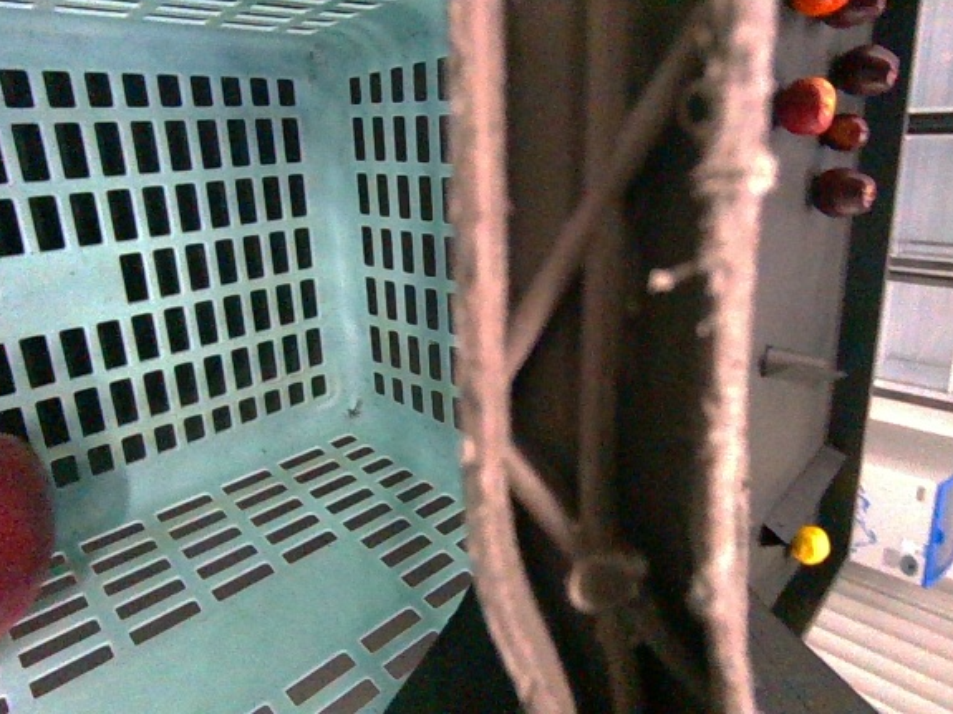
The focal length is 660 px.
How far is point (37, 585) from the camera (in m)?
0.238
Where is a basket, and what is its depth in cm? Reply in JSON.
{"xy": [226, 361], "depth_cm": 32.0}
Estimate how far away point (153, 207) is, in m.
0.280
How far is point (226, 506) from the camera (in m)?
0.299
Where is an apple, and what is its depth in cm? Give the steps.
Pixel: (22, 511)
Opposite edges: (23, 443), (23, 617)
Span in the image = 617 - 443 = 174 px
True span: about 6.4 cm
Distance from the camera = focal length * true span / span in the image = 660 * 6.4 / 174 = 24.3 cm
